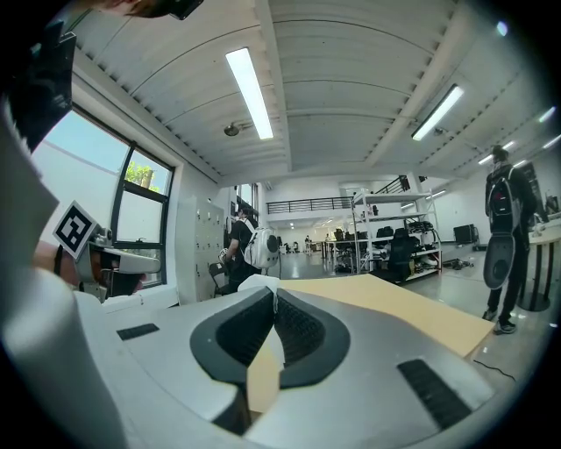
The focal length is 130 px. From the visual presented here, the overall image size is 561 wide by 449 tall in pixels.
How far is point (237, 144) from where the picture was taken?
81.60 inches

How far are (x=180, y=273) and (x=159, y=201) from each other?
123.9cm

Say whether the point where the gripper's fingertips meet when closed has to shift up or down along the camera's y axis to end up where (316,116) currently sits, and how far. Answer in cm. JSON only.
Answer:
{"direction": "up", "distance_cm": 160.2}

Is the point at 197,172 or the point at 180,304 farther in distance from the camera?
the point at 197,172

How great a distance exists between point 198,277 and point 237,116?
7.885 feet

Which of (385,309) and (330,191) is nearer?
(385,309)

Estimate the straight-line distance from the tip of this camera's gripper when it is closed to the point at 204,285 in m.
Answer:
2.300

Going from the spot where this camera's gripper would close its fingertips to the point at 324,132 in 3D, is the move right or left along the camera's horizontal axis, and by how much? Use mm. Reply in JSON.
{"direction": "right", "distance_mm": 762}

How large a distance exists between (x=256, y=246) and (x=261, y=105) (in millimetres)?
1496

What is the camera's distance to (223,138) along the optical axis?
1.887 meters

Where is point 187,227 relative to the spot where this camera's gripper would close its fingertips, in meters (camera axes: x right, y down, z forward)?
(-1.408, 0.002, 1.694)

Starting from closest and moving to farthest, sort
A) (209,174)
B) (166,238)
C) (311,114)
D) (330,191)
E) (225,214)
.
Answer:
(311,114) → (166,238) → (209,174) → (225,214) → (330,191)

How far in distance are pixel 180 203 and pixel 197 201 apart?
14.23 inches

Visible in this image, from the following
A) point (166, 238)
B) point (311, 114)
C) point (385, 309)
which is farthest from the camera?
point (166, 238)

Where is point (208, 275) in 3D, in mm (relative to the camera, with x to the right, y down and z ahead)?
(-1179, 860, 1967)

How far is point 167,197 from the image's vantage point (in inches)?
74.56

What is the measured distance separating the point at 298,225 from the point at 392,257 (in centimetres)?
366.7

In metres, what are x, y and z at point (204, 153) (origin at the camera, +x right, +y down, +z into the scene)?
(-1.431, -1.363, 2.174)

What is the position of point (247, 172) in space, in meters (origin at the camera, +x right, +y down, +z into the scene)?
(-0.737, -1.203, 2.926)

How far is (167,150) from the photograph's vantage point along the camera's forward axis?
5.274ft

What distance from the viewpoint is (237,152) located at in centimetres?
229.6

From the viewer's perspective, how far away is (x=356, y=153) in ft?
7.756

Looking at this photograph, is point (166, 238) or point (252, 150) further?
point (252, 150)

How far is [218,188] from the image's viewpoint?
311.6 centimetres

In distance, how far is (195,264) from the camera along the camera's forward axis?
5.650ft

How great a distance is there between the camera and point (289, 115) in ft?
5.129

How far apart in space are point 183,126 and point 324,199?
182.30 inches
